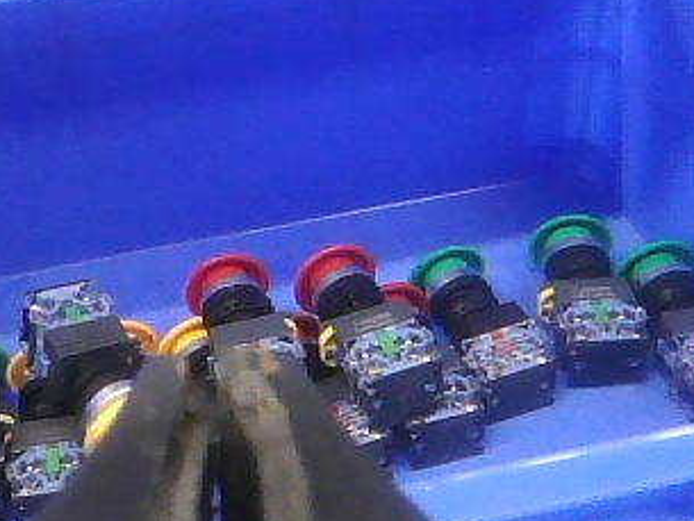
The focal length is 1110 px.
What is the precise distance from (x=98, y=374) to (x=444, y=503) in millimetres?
206

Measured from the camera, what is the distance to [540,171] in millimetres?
619

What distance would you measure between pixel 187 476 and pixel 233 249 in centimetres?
48.9

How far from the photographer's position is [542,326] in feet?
1.732

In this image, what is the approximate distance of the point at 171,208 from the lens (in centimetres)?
56.7

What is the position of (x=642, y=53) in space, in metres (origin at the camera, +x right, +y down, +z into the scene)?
(0.138, -0.098, 0.541)

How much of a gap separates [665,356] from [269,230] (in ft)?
0.671

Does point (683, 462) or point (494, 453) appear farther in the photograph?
point (494, 453)

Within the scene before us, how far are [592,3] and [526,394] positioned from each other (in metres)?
0.199

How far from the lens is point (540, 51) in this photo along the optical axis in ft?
1.879

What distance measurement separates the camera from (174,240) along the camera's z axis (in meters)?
0.580

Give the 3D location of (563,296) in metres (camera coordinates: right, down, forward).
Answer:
(0.094, 0.015, 0.510)

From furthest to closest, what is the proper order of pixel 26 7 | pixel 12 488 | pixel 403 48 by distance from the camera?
pixel 403 48, pixel 26 7, pixel 12 488

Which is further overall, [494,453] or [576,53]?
[576,53]

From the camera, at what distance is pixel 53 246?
56.1cm

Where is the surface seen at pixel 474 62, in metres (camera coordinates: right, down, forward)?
(0.064, -0.099, 0.565)

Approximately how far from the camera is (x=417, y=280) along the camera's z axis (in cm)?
52.8

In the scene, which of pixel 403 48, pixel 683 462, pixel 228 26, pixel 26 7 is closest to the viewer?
pixel 683 462

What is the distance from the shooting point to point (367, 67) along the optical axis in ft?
1.801

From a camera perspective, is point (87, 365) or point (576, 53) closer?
point (87, 365)

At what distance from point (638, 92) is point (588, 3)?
0.050m

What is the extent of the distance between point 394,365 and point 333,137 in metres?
0.164

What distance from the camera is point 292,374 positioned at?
0.107 m
